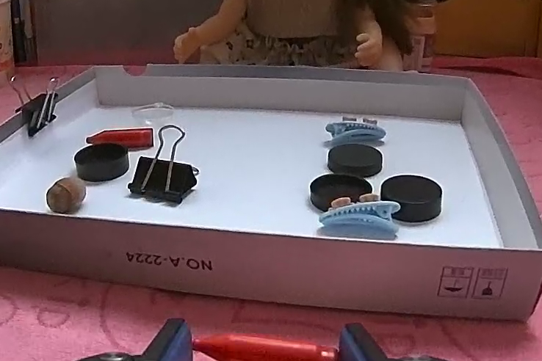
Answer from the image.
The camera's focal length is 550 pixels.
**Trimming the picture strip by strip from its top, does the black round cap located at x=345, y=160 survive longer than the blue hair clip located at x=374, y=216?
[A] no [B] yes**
[A]

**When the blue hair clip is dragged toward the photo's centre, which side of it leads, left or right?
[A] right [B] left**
[B]

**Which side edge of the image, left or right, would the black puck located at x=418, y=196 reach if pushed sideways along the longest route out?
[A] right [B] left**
[B]

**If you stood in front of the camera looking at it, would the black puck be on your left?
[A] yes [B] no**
[A]

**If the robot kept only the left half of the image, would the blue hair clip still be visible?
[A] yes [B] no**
[B]

